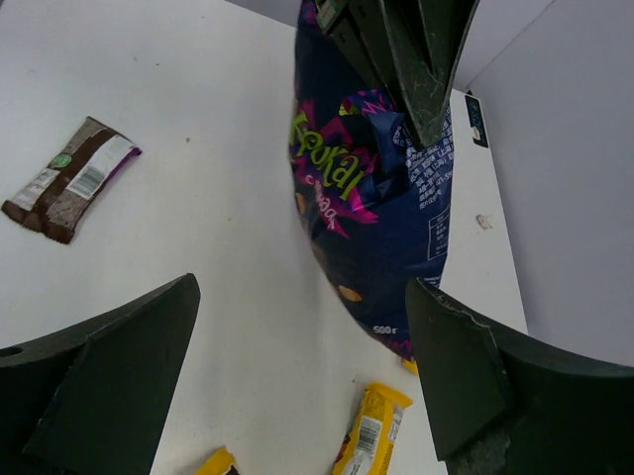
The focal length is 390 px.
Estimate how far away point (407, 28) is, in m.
0.184
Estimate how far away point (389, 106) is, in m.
0.192
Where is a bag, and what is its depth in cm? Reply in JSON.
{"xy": [372, 195], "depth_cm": 20.7}
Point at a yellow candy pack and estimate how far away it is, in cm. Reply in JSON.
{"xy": [369, 444], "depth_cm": 37.0}
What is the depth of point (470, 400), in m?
0.089
